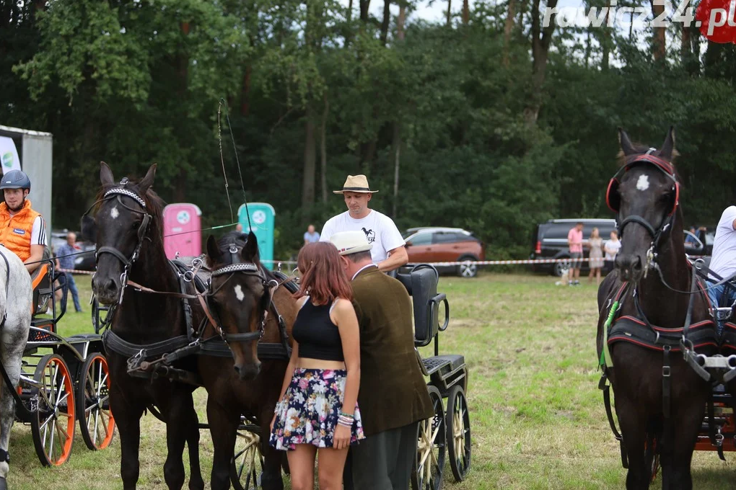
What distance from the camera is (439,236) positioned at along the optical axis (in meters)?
27.7

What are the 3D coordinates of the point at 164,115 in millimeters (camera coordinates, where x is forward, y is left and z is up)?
(28783, 6885, 4390)

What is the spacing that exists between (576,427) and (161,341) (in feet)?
14.5

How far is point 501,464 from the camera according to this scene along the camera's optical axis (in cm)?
665

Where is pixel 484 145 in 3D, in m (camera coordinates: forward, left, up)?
(34.13, -4.68, 3.98)

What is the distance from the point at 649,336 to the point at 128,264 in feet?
9.13

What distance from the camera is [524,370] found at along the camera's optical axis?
10.5 meters

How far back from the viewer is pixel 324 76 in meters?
30.1

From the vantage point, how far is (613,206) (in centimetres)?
449

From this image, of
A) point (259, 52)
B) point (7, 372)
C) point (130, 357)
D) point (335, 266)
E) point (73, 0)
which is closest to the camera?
point (335, 266)

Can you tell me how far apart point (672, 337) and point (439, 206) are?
90.5 feet

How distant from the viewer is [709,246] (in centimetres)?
2733

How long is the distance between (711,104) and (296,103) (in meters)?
15.0

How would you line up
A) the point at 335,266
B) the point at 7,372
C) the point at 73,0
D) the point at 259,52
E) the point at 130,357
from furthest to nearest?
the point at 259,52, the point at 73,0, the point at 7,372, the point at 130,357, the point at 335,266

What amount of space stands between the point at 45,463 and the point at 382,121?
85.5 ft

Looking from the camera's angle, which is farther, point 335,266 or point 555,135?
point 555,135

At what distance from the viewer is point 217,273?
4.39 metres

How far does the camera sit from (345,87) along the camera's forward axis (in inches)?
1208

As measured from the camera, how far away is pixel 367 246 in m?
4.20

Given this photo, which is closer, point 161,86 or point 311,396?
point 311,396

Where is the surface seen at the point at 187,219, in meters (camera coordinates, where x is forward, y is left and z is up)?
(20.34, 4.31, 0.61)

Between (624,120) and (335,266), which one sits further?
(624,120)

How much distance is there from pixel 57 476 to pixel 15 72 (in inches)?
867
